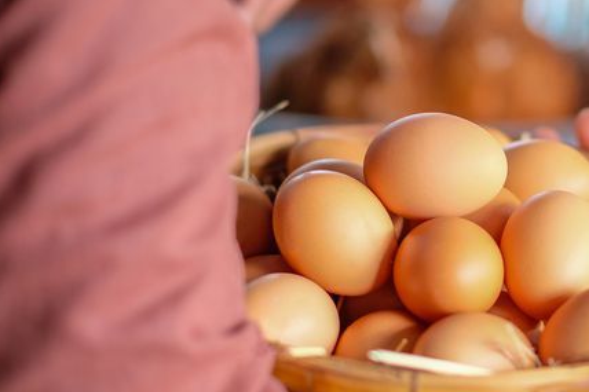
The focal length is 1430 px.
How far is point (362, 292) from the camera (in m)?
0.603
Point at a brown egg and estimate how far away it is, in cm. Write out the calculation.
Location: (435, 167)
Endpoints: (365, 165), (507, 167)
Size in the image = sqrt((507 - 365)^2 + (167 - 165)^2) = 142 px
Actual size: about 6.0 cm
Distance = focal length * actual size / size in the image = 1430 * 6.0 / 142 = 60.4 cm
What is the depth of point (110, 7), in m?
0.450
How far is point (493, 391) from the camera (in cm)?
50.7
